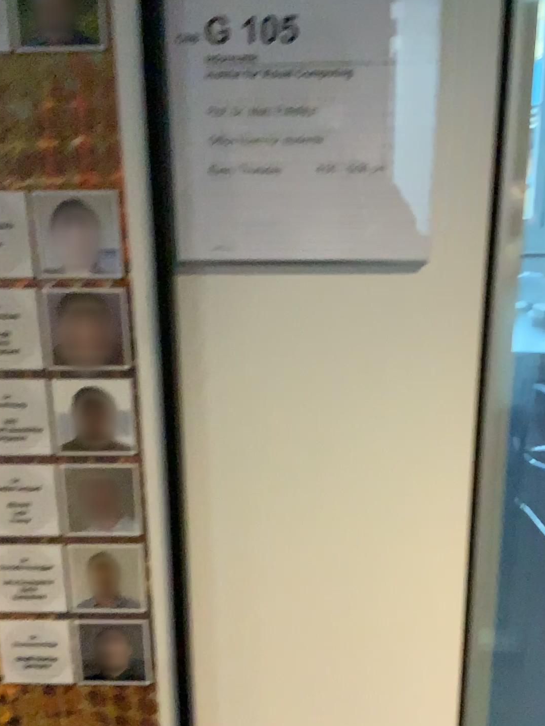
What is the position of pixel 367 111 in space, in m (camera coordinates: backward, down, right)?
(-0.65, -0.20, 0.08)

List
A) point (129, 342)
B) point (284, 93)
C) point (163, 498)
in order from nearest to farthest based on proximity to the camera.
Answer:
point (284, 93)
point (129, 342)
point (163, 498)

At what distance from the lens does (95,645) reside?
30.7 inches

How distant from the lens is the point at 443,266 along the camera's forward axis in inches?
27.0

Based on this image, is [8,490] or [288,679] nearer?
[8,490]

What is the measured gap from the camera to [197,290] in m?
0.71

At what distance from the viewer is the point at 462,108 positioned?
0.65 metres

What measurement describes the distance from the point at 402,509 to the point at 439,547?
5cm

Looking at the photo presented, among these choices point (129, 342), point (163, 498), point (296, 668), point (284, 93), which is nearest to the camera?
point (284, 93)

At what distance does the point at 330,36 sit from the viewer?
0.64 meters

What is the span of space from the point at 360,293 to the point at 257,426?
152mm

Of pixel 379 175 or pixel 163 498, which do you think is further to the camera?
pixel 163 498

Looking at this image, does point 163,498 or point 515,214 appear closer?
point 515,214

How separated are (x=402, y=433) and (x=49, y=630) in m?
0.39

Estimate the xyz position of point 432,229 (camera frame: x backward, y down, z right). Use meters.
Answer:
(-0.68, -0.11, 0.13)

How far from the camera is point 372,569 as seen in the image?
0.77 meters

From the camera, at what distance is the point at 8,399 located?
721mm

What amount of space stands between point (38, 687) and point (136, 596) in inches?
5.8

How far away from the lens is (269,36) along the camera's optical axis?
2.11ft

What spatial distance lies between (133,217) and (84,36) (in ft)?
0.46

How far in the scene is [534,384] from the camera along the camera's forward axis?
11.3 feet

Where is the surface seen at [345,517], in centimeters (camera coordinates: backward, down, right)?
(-75, 14, 7)

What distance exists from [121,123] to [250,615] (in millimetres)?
469
